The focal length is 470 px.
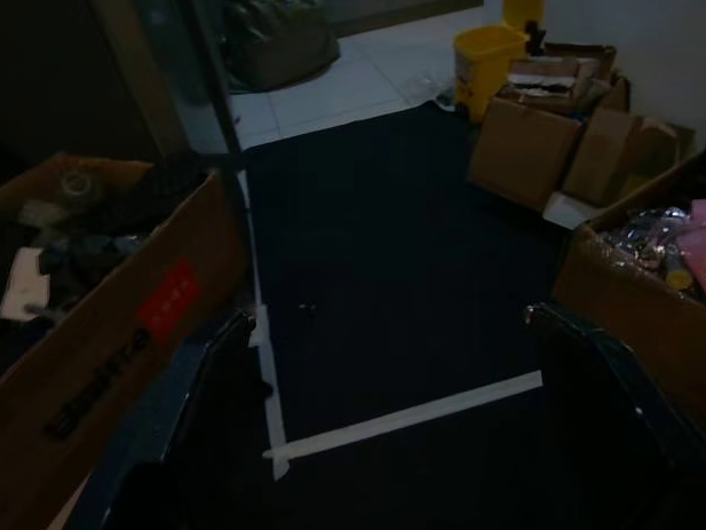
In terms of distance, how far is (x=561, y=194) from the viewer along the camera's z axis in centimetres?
115.6

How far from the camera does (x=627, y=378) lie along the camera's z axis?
0.248ft

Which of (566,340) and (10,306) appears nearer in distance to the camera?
(566,340)

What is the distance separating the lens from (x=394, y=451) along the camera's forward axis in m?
0.890

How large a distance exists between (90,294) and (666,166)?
114.0 centimetres

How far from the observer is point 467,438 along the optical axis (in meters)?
0.884

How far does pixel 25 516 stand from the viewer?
0.469m

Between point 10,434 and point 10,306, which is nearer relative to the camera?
point 10,434

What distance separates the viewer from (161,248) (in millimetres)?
585

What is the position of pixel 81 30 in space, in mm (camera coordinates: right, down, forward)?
(-427, -370, 739)

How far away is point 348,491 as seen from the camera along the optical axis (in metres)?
0.851

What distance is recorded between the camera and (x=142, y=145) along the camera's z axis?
34.63 inches

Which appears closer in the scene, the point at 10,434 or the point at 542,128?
the point at 10,434

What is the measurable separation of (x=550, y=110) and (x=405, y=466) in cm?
88.4

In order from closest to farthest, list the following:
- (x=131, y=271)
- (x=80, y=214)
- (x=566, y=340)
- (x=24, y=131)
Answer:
1. (x=566, y=340)
2. (x=131, y=271)
3. (x=80, y=214)
4. (x=24, y=131)

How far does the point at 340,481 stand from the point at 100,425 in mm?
475

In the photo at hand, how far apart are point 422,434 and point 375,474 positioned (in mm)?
117

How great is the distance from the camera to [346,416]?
0.959 meters

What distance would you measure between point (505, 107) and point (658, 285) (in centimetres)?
68.2

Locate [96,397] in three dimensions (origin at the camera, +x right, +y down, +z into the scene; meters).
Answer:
(-0.287, 0.149, 0.528)

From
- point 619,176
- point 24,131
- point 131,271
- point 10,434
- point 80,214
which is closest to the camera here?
point 10,434

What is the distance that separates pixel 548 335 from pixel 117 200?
708mm

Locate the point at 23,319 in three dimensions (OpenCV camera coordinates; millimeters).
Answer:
(-385, 64, 550)
